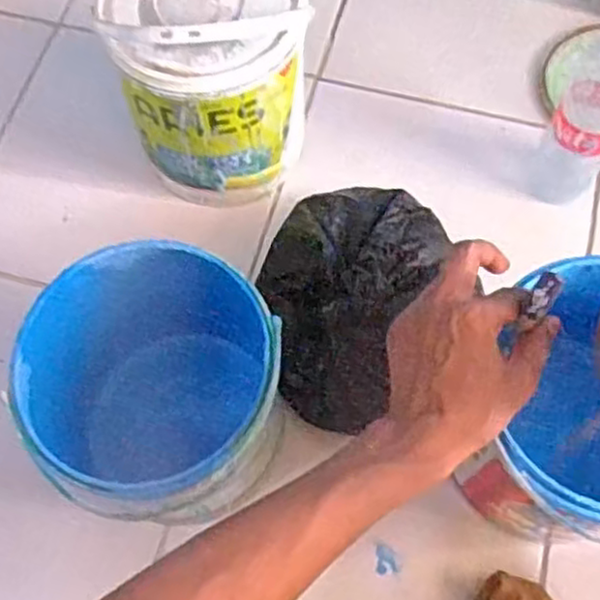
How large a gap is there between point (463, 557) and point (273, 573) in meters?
0.294

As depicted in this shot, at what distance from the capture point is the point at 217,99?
0.579 metres

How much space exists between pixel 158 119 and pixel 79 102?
27.7 cm

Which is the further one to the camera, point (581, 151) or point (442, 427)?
point (581, 151)

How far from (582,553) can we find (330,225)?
13.39 inches

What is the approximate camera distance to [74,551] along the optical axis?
1.973 feet

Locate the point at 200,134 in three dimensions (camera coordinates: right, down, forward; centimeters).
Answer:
(-8.5, -14.3, 62.4)

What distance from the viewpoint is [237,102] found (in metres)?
0.588

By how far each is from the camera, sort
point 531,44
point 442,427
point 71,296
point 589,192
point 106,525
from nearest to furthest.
point 442,427
point 71,296
point 106,525
point 589,192
point 531,44

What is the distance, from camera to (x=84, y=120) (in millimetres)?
856

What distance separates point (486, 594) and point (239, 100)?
1.439 ft

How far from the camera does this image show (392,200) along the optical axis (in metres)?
0.647

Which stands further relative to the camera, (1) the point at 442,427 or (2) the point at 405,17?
(2) the point at 405,17

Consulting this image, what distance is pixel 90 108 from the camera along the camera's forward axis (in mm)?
862

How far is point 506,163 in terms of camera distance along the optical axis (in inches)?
29.16

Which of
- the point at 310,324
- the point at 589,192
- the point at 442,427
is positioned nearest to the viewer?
the point at 442,427

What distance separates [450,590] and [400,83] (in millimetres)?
514

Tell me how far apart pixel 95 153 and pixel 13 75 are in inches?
4.94

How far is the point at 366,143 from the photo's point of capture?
753 millimetres

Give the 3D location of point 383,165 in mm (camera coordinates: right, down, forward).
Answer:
(86, -138, 748)

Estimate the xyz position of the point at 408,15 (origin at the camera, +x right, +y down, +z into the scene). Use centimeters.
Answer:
(12.4, -32.3, 82.3)

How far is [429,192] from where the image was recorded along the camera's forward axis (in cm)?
74.0

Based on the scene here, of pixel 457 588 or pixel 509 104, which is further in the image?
pixel 509 104
